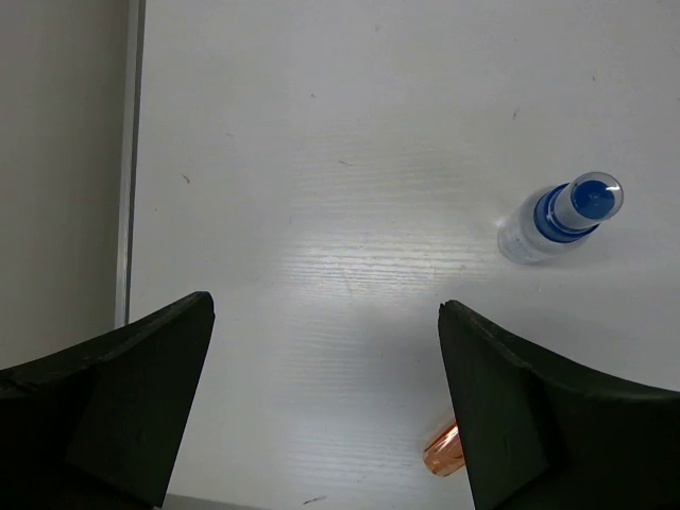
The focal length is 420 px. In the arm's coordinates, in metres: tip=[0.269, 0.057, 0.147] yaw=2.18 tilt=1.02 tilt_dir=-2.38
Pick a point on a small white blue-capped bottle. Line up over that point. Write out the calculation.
Small white blue-capped bottle: pixel (556, 220)
Going straight down, the gripper lands at: (380, 307)
Error right in the picture: about 0.086 m
Error up in the picture: about 0.034 m
Picture right, in the arm's axes = (cos(yaw), sin(yaw)) = (cos(2.18), sin(2.18)) = (-0.572, 0.820)
Picture up, in the arm's axes = (-sin(yaw), cos(yaw)) = (-0.820, -0.572)
Move = error right * picture right + error up * picture up = 0.086 * (-0.572, 0.820) + 0.034 * (-0.820, -0.572) = (-0.077, 0.051) m
Target = tip + move = (0.269, 0.057) + (-0.077, 0.051) = (0.192, 0.108) m
Distance to move = sqrt((-0.077)^2 + 0.051^2) = 0.092 m
Lined up already (within 0.02 m)? 0.092 >= 0.02, so no
